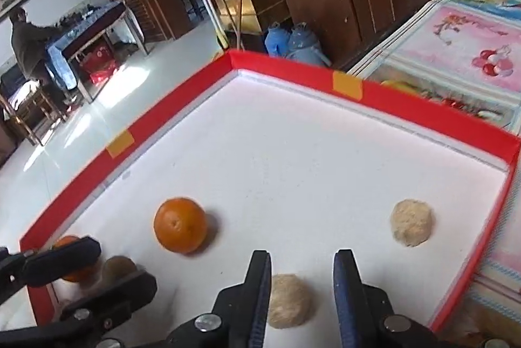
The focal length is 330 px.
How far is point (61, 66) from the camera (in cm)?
256.5
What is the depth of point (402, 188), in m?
0.183
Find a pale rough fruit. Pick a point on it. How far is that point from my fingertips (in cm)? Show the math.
Where the fingertips would meet: at (302, 269), depth ≈ 12.9 cm
Pale rough fruit: at (410, 217), depth ≈ 15.5 cm
Ahead = object depth - fingertip depth = 15.5 - 12.9 = 2.6 cm
Right of the fingertips ≈ 5.3 cm
Down from the fingertips ≈ -1.7 cm
Straight-line distance = √(ahead² + right² + down²) = √(2.6² + 5.3² + (-1.7)²) = 6.1 cm
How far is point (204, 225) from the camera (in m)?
0.181
